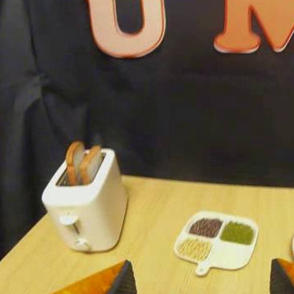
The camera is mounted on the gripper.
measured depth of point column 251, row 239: 0.50 meters
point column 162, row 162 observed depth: 0.93 meters
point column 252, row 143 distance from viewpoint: 0.74 meters
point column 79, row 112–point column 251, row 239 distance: 0.76 meters
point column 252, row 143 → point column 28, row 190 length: 0.85 meters
